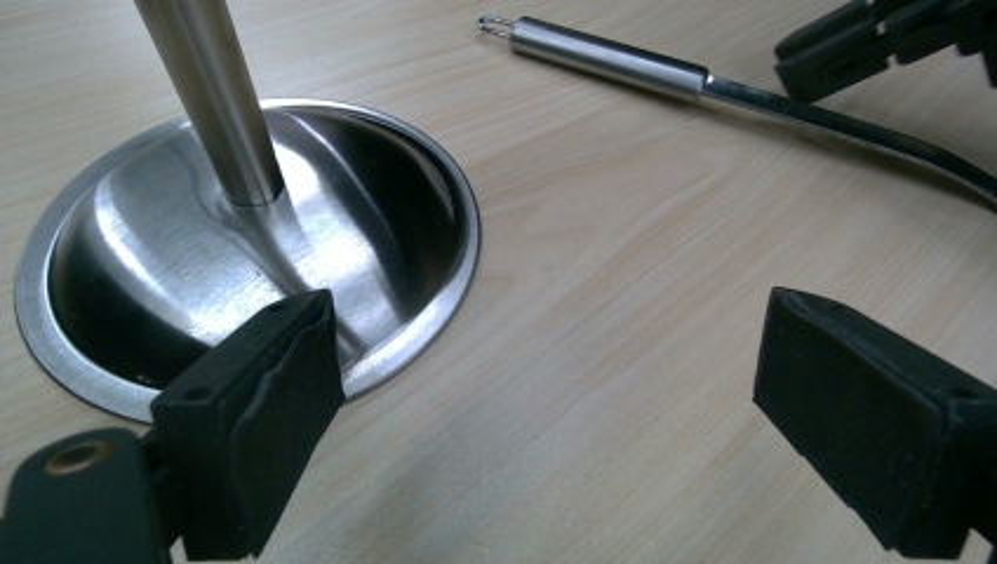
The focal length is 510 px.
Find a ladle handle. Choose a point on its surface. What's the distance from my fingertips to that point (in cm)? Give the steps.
Where the fingertips would meet: pixel (542, 316), depth ≈ 11.4 cm
Ladle handle: pixel (191, 29), depth ≈ 11.7 cm
Forward = object depth - fingertip depth = 11.7 - 11.4 = 0.3 cm
Right of the fingertips ≈ -8.0 cm
Down from the fingertips ≈ -6.6 cm
Distance = sqrt(forward^2 + right^2 + down^2) = sqrt(0.3^2 + (-8.0)^2 + (-6.6)^2) = 10.4 cm
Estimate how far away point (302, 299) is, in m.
0.090
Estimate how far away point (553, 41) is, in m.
0.254
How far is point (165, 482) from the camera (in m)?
0.062
